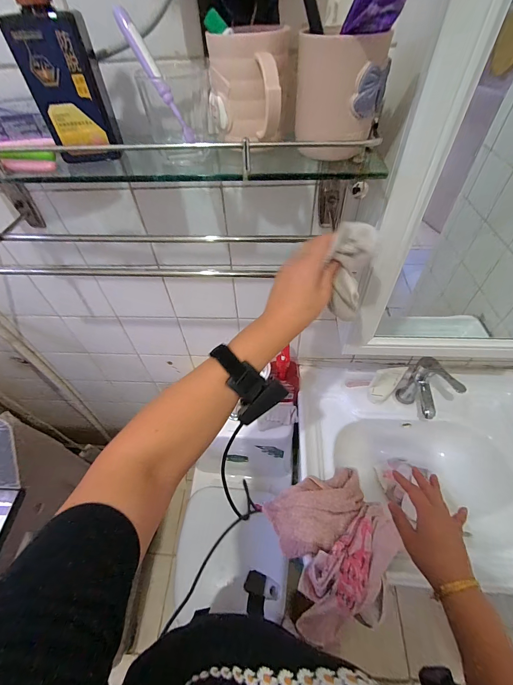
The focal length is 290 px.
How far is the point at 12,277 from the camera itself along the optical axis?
672mm

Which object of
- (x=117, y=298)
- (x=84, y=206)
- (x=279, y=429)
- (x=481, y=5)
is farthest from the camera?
(x=279, y=429)

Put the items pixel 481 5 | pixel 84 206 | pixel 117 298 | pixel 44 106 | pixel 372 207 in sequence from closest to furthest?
pixel 481 5
pixel 44 106
pixel 372 207
pixel 84 206
pixel 117 298

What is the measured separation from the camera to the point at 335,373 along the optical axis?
2.831 feet

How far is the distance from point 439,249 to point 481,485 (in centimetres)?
97.5

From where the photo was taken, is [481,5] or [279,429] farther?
[279,429]

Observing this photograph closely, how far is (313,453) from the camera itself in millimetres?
755

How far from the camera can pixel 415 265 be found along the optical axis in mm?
2244

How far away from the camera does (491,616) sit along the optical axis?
0.328 metres

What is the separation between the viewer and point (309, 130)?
0.331 metres

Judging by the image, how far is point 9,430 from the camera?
53.4 cm

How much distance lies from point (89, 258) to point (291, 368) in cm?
55.2

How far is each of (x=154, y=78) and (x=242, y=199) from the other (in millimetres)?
222

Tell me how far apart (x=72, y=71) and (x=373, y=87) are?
299 millimetres

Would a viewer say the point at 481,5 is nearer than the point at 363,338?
Yes

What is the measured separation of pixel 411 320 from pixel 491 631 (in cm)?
90.0

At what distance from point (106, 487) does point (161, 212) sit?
1.477ft

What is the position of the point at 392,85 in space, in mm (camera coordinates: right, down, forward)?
(171, -322, 378)

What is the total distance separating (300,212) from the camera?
0.522 metres

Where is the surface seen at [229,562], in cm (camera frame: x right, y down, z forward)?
(-8.1, 65.8, 86.5)

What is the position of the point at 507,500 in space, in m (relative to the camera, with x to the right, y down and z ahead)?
(0.586, 0.369, 0.686)

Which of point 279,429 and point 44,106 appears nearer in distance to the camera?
point 44,106

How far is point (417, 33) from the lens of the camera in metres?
0.340
